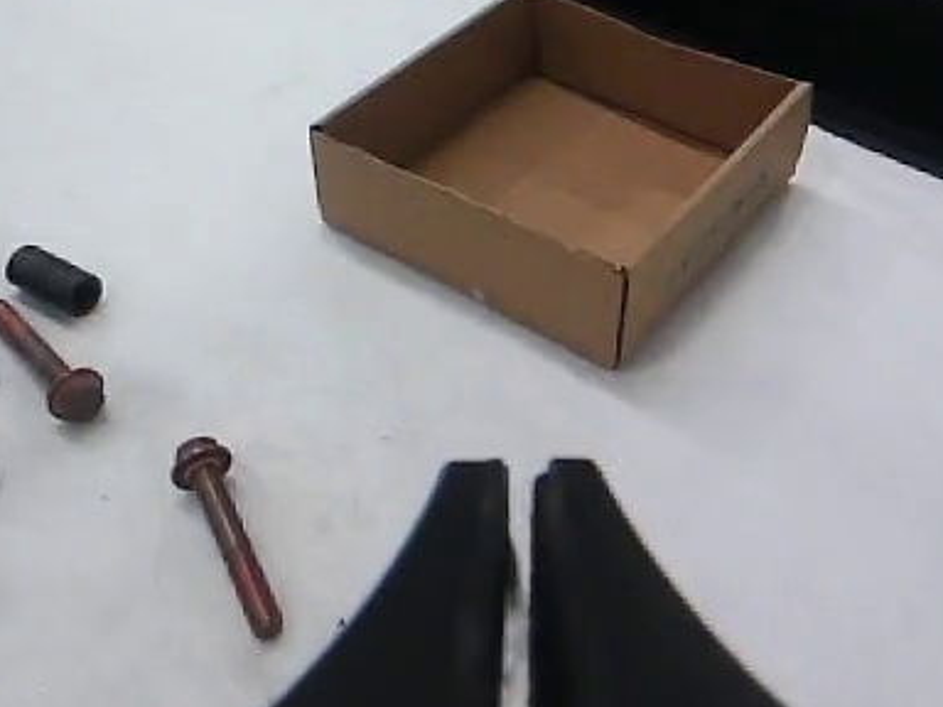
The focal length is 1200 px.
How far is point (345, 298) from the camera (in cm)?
47.8
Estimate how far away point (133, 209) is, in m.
0.51
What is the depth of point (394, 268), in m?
0.49
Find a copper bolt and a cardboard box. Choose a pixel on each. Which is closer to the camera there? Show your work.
Copper bolt: pixel (200, 467), depth ≈ 40.0 cm
Cardboard box: pixel (561, 160), depth ≈ 54.5 cm
Comparison: 40.0 < 54.5
Closer: copper bolt
